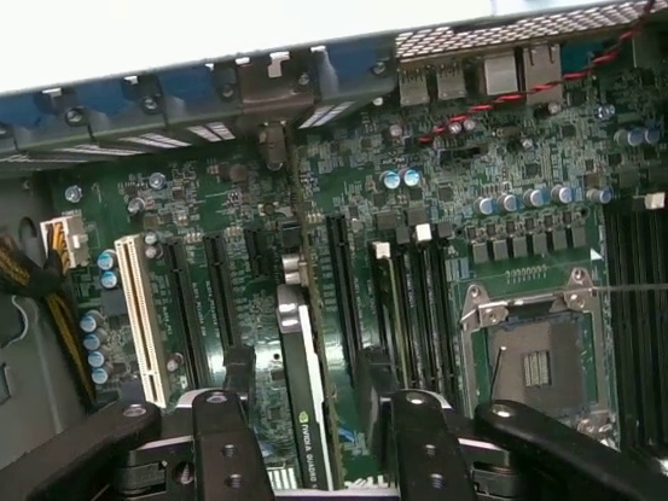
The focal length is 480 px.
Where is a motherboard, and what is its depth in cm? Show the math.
Location: (433, 234)
Edge pixels: (82, 330), (607, 238)
Apparent size = sqrt((607 - 82)^2 + (330 - 238)^2) = 533 px
Real size: about 27.3 cm
Distance from the camera = focal length * real size / apparent size = 480 * 27.3 / 533 = 24.6 cm
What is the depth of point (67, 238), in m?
0.212
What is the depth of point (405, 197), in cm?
24.0
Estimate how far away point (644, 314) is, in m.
0.250
